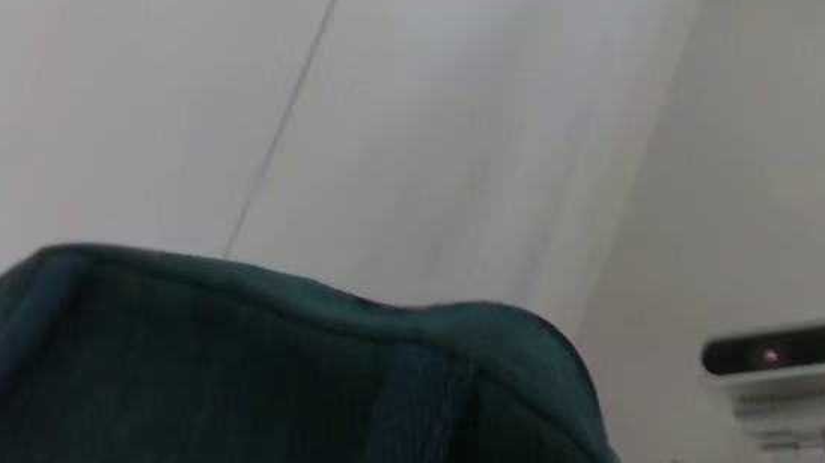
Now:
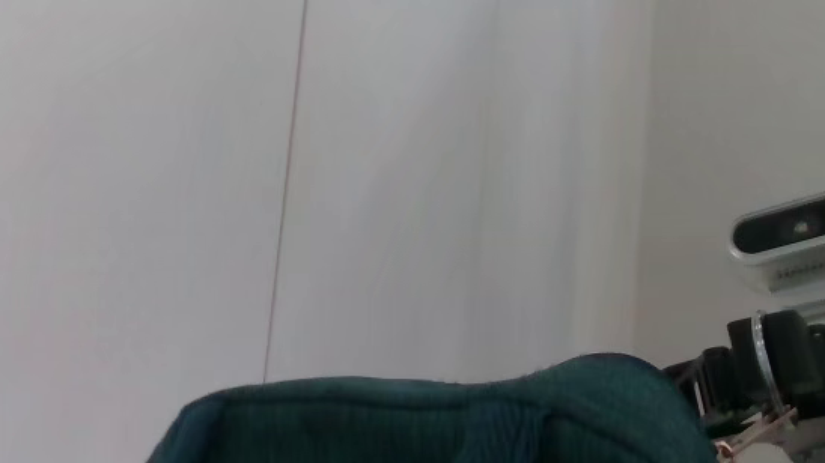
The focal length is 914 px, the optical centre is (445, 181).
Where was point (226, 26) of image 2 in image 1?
out of view
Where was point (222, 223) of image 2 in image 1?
[217, 119]
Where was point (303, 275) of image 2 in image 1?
[279, 196]
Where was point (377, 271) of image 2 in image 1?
[350, 216]
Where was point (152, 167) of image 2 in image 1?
[168, 42]
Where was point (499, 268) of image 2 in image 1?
[464, 252]
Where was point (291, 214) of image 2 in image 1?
[285, 133]
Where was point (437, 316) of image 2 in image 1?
[393, 279]
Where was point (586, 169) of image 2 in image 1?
[573, 185]
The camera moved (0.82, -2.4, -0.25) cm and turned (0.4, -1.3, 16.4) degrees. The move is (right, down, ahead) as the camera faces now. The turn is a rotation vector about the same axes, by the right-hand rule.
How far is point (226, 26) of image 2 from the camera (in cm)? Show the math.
Match in image 1: out of view, so can't triangulate
Depth ≈ 64.8 cm
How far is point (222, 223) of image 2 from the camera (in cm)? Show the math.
Match in image 1: (217, 119)
Lens distortion: small
Without the rotation = (217, 119) rotated by (-0.4, 1.3, -16.4) degrees = (231, 189)
Disparity in y = 189 - 223 = -34 px
Pixels from centre = 189 - 181 = 8 px
Depth = (focal length * move down - pixels from centre * move ahead) / disparity = (914 * (-2.4) - 8 * (-0.25)) / (-34) = (-2193.6 - (-2)) / (-34) = -2191.6 / (-34) = 64.5 cm
